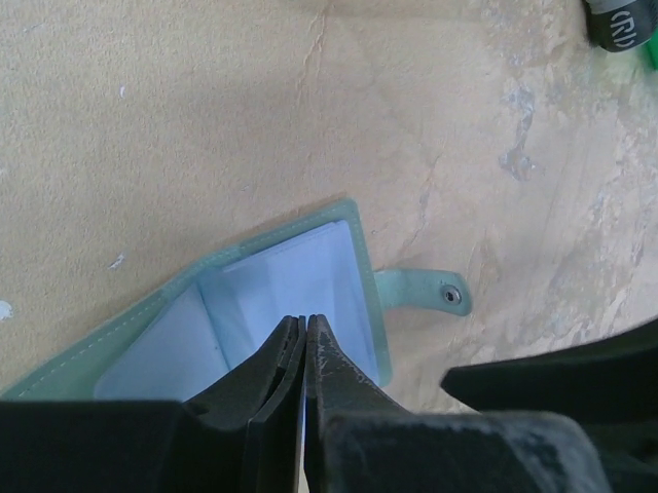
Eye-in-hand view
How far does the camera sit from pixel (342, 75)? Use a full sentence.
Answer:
Relative to the camera, pixel (342, 75) sits at a depth of 19.8 centimeters.
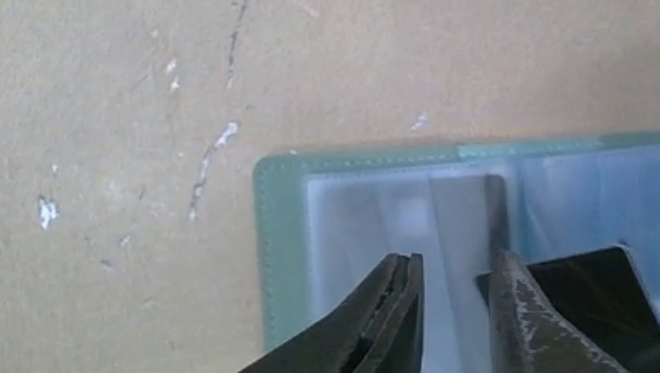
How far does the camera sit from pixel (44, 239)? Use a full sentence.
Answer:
Relative to the camera, pixel (44, 239) sits at a depth of 22.7 centimeters.
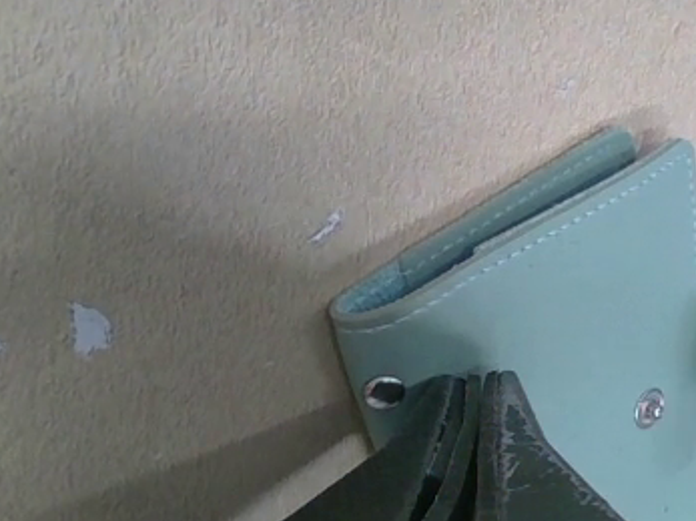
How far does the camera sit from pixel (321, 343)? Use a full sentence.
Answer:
Relative to the camera, pixel (321, 343) sits at a depth of 14.3 centimeters.
